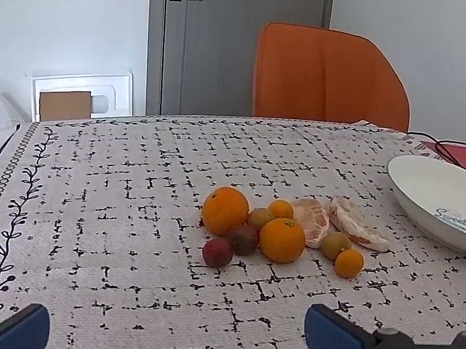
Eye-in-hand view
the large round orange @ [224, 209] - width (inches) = 1.7
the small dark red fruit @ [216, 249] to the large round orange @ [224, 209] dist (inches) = 1.7
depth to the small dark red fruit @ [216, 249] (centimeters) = 29.8
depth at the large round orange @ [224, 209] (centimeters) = 32.6
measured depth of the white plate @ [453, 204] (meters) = 0.410
